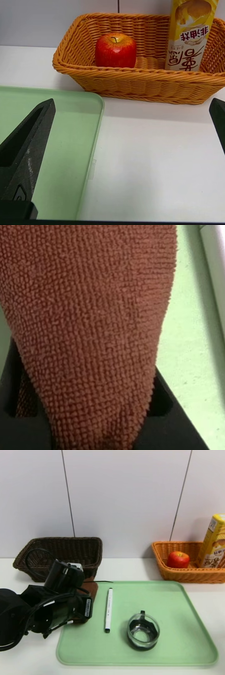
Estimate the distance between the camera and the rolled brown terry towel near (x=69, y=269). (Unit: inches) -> 3 inches
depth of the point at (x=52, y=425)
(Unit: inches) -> 3 inches
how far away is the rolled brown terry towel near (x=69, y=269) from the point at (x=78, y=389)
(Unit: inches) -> 1 inch
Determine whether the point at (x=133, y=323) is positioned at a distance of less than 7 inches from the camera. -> Yes
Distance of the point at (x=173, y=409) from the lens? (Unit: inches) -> 3 inches
